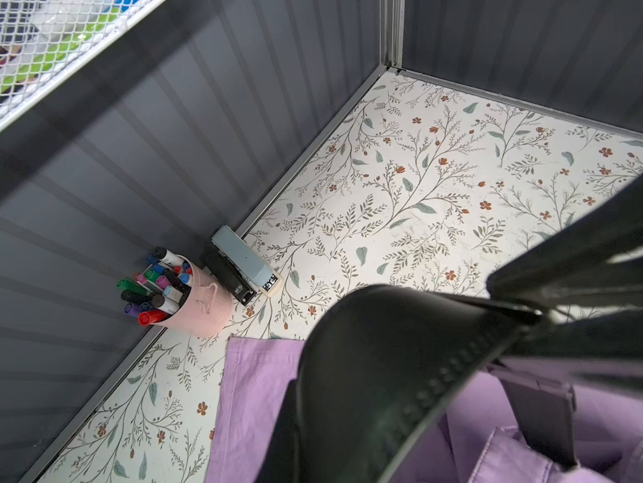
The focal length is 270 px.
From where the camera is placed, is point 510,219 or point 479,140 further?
point 479,140

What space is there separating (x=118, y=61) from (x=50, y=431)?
54.4 cm

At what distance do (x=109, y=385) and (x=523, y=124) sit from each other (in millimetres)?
834

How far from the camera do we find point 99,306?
0.395 m

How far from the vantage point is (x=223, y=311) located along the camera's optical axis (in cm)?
42.7

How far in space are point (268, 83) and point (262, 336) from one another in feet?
1.279

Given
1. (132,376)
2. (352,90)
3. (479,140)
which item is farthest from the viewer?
(352,90)

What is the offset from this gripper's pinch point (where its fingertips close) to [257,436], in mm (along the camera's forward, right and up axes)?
(271, -84, -199)

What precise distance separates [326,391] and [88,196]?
0.394m

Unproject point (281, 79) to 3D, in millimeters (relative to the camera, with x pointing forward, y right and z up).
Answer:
(467, -71, 262)

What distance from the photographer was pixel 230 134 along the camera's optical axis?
1.438 feet

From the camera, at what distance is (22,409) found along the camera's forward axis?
0.374m

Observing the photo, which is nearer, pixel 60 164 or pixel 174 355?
pixel 60 164

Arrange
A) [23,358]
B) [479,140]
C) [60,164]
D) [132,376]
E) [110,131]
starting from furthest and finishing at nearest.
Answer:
[479,140] > [132,376] > [23,358] > [110,131] > [60,164]

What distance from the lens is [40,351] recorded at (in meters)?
0.357

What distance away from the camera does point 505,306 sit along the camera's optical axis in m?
0.085

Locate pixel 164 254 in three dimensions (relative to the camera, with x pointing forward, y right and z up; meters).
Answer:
(0.351, -0.210, -0.016)

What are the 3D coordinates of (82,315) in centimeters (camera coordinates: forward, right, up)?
(38.1, -35.0, -10.2)

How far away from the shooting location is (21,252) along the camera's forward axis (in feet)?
0.961

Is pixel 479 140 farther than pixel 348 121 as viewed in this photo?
No

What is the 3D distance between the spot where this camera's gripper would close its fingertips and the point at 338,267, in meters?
0.359

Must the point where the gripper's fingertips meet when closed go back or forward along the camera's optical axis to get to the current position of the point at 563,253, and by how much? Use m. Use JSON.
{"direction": "back", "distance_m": 0.022}

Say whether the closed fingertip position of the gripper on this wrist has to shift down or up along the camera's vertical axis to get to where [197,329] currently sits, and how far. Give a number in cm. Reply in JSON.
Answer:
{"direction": "down", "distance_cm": 7.4}

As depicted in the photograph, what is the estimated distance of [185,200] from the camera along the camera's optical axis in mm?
428

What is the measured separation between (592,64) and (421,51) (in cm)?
30.1

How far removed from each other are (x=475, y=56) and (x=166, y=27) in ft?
1.879

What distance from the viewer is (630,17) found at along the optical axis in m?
0.409
